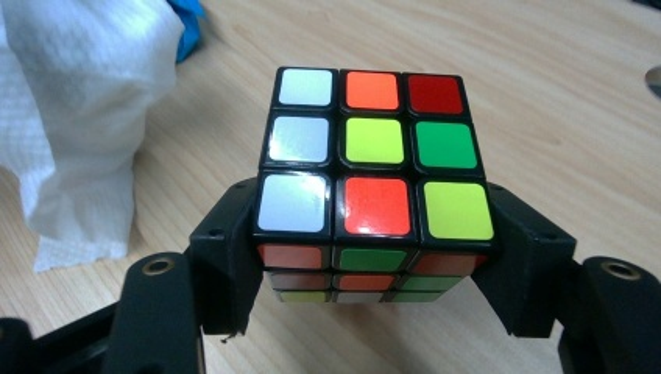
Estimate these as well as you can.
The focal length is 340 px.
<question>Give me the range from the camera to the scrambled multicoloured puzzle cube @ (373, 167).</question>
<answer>74 mm</answer>
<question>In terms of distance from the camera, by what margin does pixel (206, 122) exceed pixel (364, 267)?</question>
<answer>139 mm</answer>
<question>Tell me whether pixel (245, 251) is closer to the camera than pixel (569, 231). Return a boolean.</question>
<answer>True</answer>
